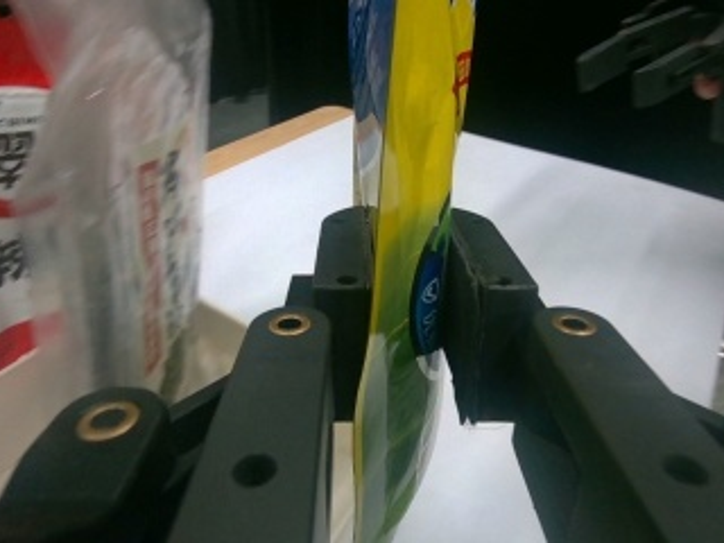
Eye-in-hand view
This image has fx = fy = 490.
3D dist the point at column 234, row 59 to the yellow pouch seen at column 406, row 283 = 2.822 m
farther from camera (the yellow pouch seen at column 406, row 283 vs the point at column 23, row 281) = The point at column 23, row 281
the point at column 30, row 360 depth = 0.251 m
